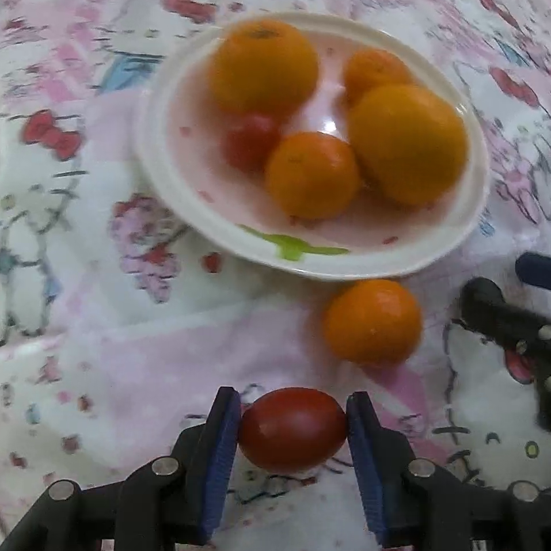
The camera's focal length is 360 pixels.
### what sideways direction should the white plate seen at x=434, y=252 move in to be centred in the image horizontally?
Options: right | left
left

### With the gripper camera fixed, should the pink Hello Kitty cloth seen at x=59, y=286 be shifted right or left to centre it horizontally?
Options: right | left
right

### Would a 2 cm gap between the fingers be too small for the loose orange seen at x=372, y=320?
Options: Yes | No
Yes

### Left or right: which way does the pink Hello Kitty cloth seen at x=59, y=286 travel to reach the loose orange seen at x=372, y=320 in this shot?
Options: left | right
right

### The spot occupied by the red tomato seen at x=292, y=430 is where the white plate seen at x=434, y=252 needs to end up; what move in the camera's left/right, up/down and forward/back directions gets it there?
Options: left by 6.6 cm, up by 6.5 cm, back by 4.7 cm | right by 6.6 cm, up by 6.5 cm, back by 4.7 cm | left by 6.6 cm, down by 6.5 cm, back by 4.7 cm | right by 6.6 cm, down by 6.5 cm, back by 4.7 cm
left by 6.6 cm, down by 6.5 cm, back by 4.7 cm

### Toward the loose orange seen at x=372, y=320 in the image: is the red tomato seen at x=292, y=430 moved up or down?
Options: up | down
up

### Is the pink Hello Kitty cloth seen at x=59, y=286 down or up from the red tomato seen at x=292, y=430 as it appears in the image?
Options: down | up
up

